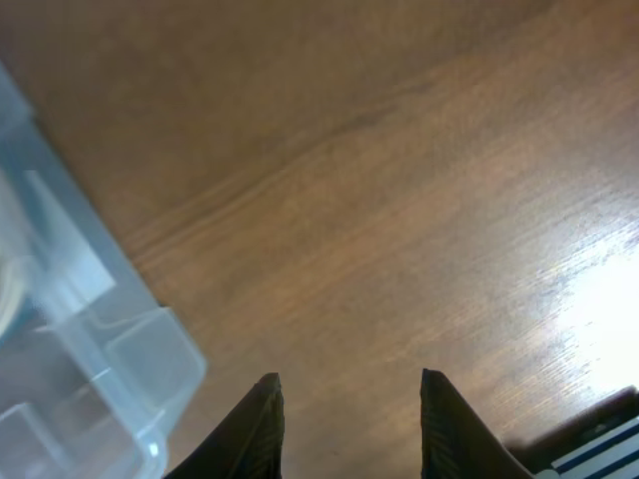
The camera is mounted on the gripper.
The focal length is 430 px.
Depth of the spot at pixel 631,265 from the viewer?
34.6 centimetres
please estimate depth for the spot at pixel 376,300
37.1 centimetres
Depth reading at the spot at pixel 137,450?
40.5 centimetres
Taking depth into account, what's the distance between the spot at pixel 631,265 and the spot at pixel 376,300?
21.6 centimetres
